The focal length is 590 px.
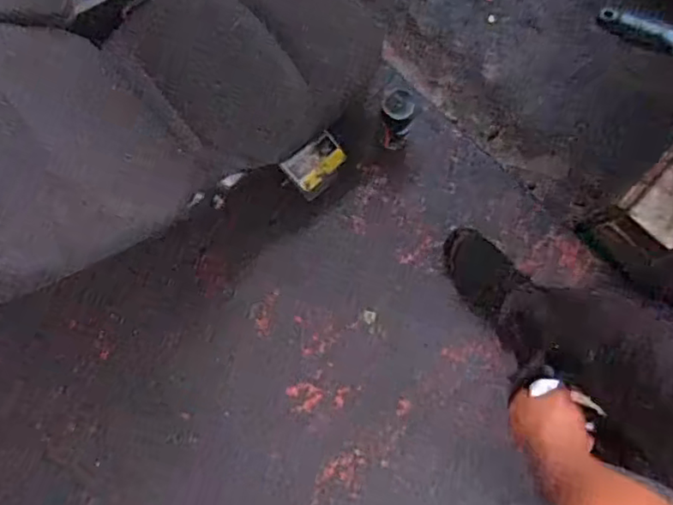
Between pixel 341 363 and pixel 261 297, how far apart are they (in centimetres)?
20.7

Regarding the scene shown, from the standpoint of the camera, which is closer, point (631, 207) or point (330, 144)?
point (631, 207)

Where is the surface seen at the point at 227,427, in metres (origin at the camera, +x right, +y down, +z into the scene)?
(-0.217, 0.335, 1.216)

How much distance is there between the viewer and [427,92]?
132.6cm

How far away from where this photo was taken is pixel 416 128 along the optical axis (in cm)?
126.0

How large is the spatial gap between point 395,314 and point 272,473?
389mm

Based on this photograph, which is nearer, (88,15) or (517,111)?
(88,15)

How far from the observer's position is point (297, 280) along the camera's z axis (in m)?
1.22

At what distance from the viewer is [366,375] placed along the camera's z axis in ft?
4.02

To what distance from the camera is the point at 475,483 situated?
1215 millimetres

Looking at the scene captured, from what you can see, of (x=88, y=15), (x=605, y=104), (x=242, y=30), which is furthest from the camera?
(x=605, y=104)

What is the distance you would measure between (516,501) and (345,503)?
1.056ft

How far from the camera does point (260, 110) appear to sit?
1149mm

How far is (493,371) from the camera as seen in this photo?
4.008 ft

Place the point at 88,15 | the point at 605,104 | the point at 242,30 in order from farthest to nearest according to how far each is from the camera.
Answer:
the point at 605,104 → the point at 242,30 → the point at 88,15

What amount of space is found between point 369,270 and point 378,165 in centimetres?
22.0

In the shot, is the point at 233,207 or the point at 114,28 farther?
the point at 233,207

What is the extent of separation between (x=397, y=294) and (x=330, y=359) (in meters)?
0.19

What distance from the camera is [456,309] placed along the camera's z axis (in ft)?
4.07

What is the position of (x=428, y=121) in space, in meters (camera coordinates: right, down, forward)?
(0.202, -0.294, 1.287)

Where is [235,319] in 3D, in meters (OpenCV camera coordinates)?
(-0.204, 0.128, 1.203)

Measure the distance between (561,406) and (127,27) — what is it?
36.71 inches

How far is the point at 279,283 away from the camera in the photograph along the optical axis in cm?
121.2
